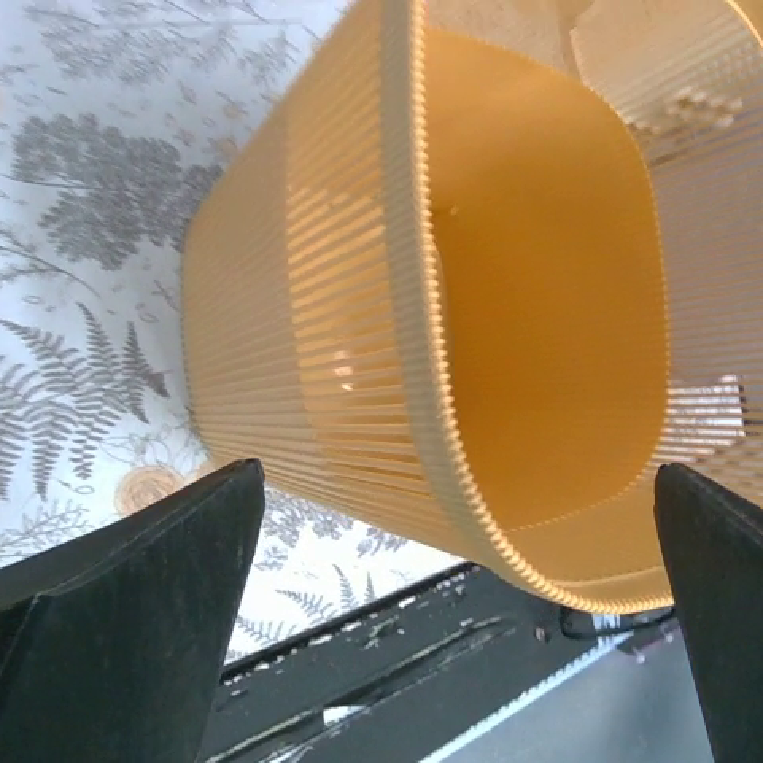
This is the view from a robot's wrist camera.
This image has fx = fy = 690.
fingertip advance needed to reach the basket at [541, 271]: 27 cm
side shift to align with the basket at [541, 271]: right 5 cm
